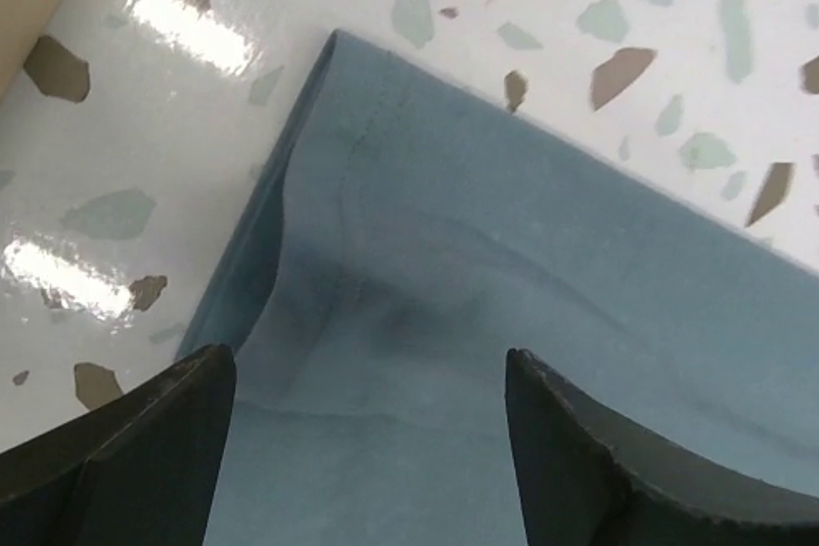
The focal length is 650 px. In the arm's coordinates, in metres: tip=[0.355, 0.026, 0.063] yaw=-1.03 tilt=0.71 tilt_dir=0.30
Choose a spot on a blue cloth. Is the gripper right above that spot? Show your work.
Blue cloth: pixel (420, 236)
Spot straight below the gripper: (340, 309)
Error right in the image ≈ 0.024 m
Error up in the image ≈ 0.022 m
Image right, in the arm's axes = (cos(yaw), sin(yaw)) = (cos(-1.03), sin(-1.03)) = (0.515, -0.857)
Image up, in the arm's axes = (-sin(yaw), cos(yaw)) = (0.857, 0.515)
Move = error right × image right + error up × image up = 0.024 × (0.515, -0.857) + 0.022 × (0.857, 0.515) = (0.031, -0.009) m
Target = tip + move = (0.355, 0.026) + (0.031, -0.009) = (0.386, 0.017) m
Distance to move = √(0.031² + (-0.009)²) = 0.032 m
Lined up (within 0.02 m)? 0.032 ≥ 0.02, so no
